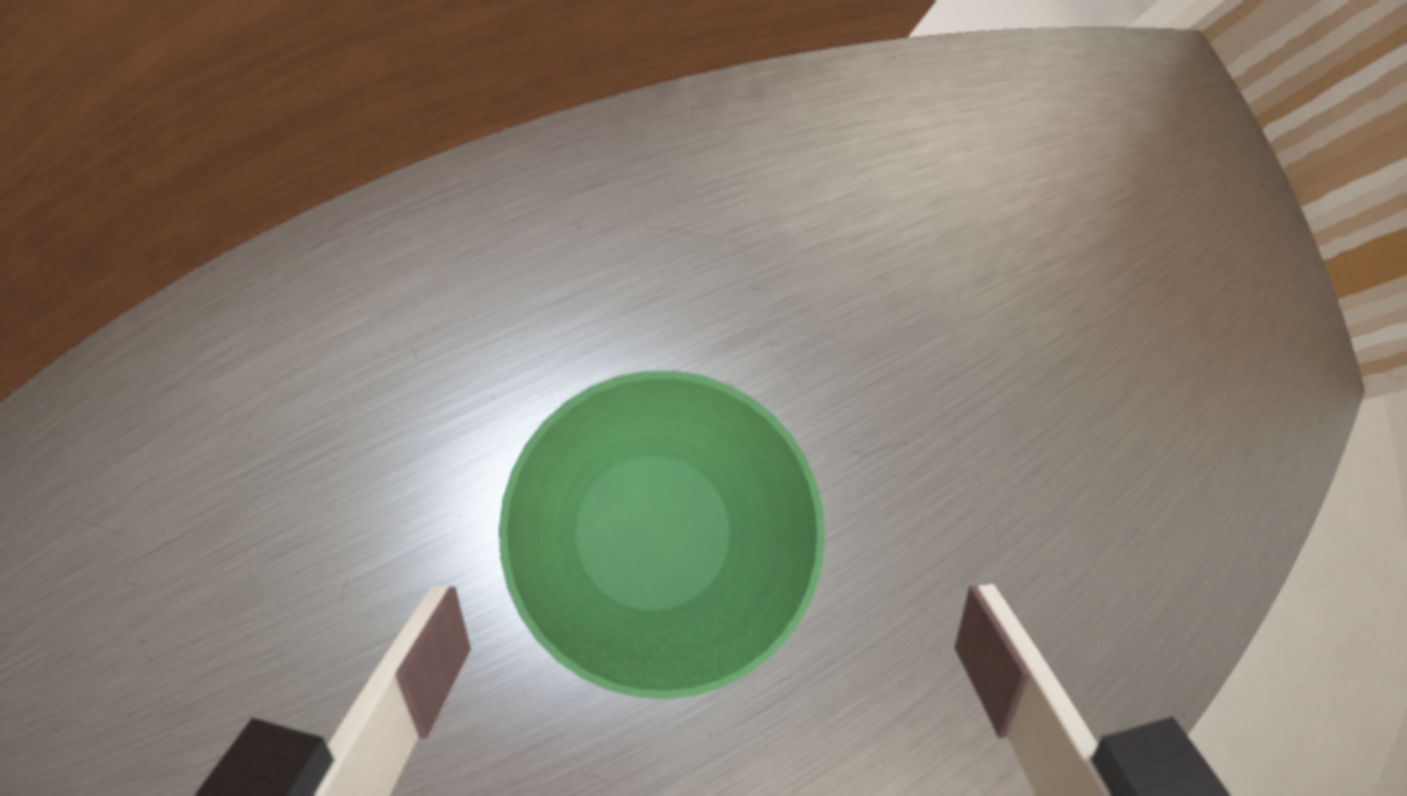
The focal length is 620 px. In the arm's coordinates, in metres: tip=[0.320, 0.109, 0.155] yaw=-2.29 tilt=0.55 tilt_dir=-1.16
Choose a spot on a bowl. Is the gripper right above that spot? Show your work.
Bowl: at (661, 534)
Going straight down, the gripper lands at: (636, 576)
Offset right in the picture ≈ 0.010 m
Offset up in the picture ≈ 0.016 m
Picture right, in the arm's axes = (cos(yaw), sin(yaw)) = (cos(-2.29), sin(-2.29)) = (-0.659, -0.752)
Picture up, in the arm's axes = (-sin(yaw), cos(yaw)) = (0.752, -0.659)
Move = offset right × picture right + offset up × picture up = 0.010 × (-0.659, -0.752) + 0.016 × (0.752, -0.659) = (0.005, -0.018) m
New position = tip + move = (0.320, 0.109) + (0.005, -0.018) = (0.325, 0.091) m
Distance to move = √(0.005² + (-0.018)²) = 0.019 m
Lined up (within 0.02 m)? 0.019 < 0.02, so yes
